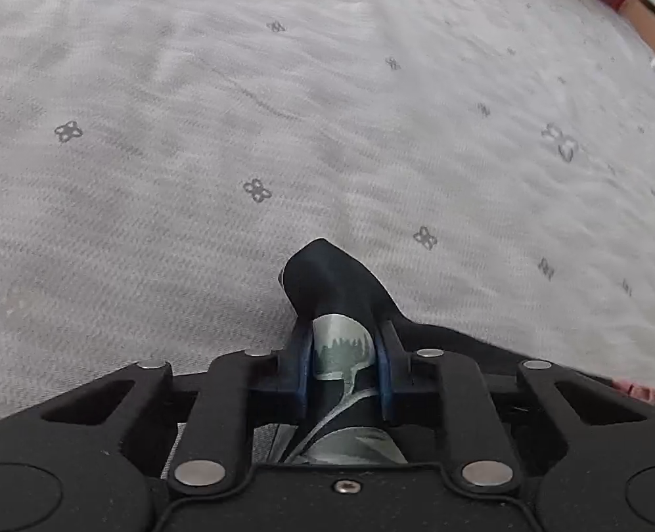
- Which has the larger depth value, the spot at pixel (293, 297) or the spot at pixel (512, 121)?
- The spot at pixel (512, 121).
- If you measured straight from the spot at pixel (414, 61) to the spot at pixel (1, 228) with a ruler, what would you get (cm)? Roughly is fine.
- 32 centimetres.
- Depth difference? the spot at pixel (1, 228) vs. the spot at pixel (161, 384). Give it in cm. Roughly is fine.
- 6 centimetres.
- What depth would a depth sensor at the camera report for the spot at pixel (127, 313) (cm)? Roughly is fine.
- 16 centimetres.
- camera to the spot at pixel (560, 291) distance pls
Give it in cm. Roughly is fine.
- 27 centimetres.
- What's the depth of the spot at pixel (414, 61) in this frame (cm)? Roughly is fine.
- 36 centimetres.
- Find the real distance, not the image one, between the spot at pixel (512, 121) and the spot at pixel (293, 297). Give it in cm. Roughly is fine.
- 29 centimetres.
